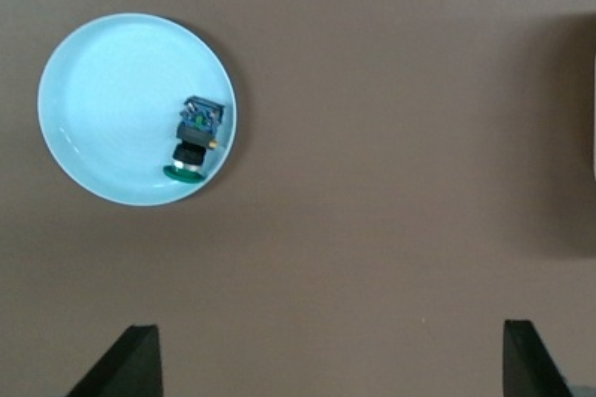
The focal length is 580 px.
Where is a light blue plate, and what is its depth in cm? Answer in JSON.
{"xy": [120, 78], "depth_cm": 55.5}
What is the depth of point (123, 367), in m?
0.127
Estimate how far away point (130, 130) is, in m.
0.564
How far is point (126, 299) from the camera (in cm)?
59.5
